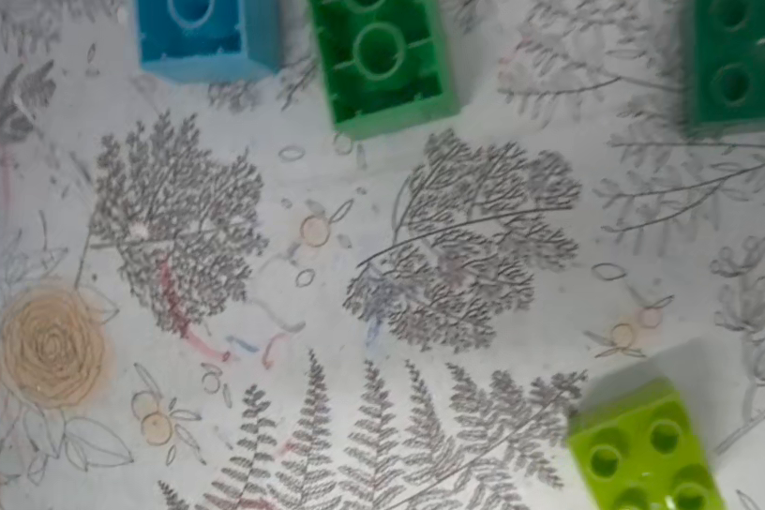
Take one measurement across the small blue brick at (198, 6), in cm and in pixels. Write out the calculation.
Real span ≈ 3.7 cm
Edges: (135, 12), (276, 0)
Span in pixels = sqrt((276 - 135)^2 + (12 - 0)^2) = 142 px
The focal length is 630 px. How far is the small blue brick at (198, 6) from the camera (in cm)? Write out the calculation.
Depth = focal length * real span / span in pixels = 630 * 3.7 / 142 = 16.4 cm
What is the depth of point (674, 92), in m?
0.17
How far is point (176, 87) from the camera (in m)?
0.19
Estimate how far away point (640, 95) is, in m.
0.17
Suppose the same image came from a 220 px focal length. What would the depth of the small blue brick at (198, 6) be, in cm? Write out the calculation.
Depth = focal length * real span / span in pixels = 220 * 3.7 / 142 = 5.7 cm
